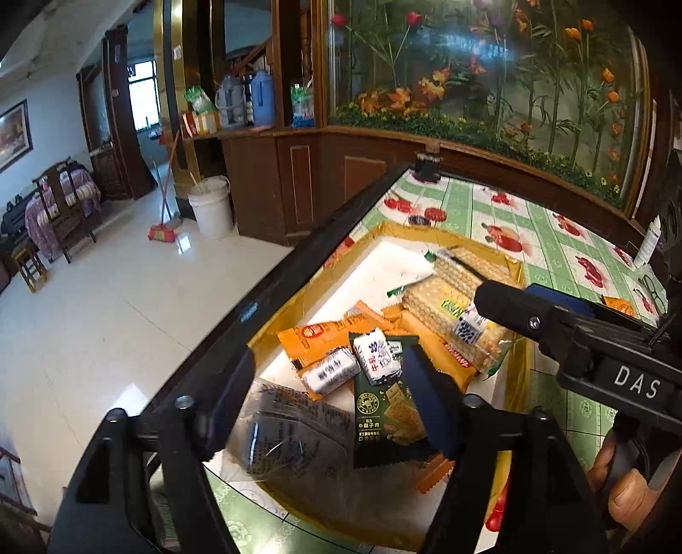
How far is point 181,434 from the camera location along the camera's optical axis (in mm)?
55

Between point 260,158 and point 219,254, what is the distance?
0.69m

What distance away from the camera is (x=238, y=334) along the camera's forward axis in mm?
228

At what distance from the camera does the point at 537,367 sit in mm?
188

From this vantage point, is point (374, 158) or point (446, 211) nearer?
point (446, 211)

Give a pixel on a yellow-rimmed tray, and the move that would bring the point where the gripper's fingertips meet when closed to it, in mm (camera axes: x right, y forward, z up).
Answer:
(517, 272), offset (213, 109, 42)

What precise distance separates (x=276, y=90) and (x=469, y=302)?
150.6 centimetres

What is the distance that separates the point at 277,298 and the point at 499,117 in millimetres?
1324

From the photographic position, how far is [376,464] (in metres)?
0.12

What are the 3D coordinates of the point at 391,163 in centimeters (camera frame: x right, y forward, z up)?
(31.8, 119.5, 58.2)

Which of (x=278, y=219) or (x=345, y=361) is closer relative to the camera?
(x=345, y=361)

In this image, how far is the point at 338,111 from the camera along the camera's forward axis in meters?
1.21

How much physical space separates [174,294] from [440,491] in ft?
5.17

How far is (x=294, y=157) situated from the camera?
4.302ft

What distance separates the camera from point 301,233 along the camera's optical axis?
1634 mm

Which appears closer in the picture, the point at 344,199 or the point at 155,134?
the point at 344,199

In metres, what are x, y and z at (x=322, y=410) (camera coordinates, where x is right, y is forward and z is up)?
(-0.003, 0.145, -0.079)

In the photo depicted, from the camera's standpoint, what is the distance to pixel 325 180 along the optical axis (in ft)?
4.68

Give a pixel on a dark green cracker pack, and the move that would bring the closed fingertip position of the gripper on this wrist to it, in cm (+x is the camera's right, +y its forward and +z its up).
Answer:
(385, 409), offset (3.6, 1.5, -4.5)
